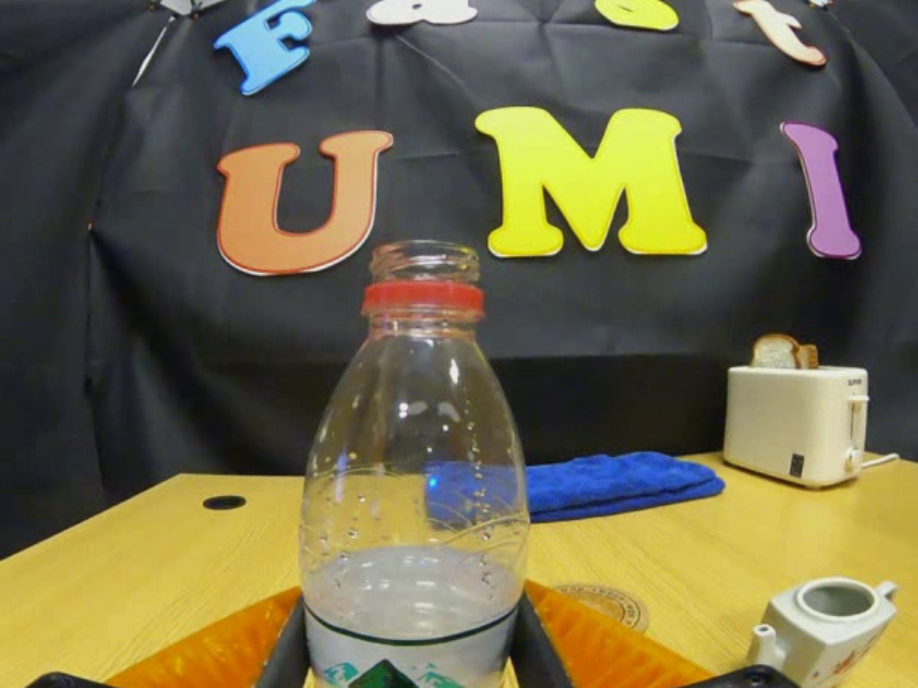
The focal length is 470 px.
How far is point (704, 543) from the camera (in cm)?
32.8
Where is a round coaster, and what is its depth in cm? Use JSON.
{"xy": [603, 598], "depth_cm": 26.3}
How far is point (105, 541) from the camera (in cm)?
35.5
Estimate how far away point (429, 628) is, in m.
0.089
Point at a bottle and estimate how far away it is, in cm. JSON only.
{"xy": [416, 474], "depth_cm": 9.3}
